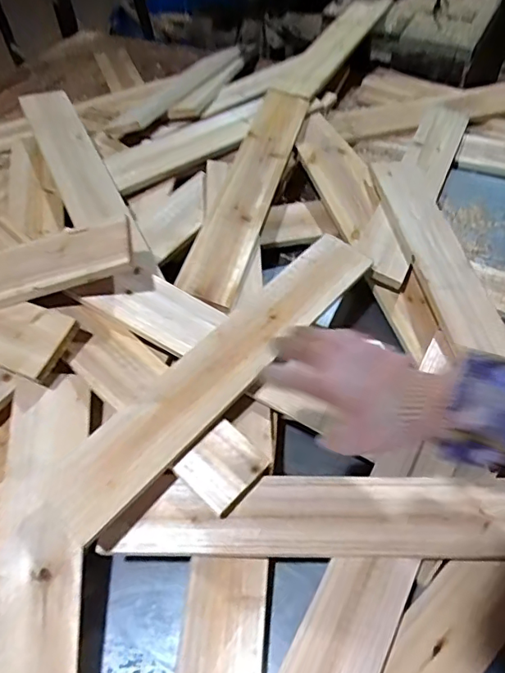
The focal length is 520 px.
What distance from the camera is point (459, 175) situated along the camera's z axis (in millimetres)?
927

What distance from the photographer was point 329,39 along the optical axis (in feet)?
3.413

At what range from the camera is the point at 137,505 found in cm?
53.2

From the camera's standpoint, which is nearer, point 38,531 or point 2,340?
point 38,531

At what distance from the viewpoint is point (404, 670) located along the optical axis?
48.6cm

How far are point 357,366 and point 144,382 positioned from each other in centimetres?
23.8

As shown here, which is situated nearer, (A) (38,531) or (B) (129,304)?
(A) (38,531)

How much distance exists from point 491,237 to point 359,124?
357 mm

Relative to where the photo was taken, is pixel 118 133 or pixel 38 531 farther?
pixel 118 133

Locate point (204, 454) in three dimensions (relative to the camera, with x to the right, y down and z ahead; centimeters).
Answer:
(-5.0, 12.4, 54.3)

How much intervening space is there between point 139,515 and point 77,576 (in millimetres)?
79

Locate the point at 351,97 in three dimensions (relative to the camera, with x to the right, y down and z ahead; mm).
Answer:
(205, -495, 1074)

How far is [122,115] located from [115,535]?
0.795 metres

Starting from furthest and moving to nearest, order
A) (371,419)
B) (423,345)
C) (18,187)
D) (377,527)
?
(18,187) → (423,345) → (377,527) → (371,419)

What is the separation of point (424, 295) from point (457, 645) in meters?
0.413

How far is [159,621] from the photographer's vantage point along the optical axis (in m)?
0.530

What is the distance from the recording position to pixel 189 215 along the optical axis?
2.572ft

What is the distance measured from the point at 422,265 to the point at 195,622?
0.522 m

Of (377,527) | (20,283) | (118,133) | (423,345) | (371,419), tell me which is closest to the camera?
(371,419)

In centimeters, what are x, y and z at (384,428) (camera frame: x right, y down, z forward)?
(11.8, 8.2, 46.0)

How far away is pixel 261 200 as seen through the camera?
30.58 inches

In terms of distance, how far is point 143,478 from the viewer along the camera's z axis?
0.515 m

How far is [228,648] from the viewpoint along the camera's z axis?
0.486 meters
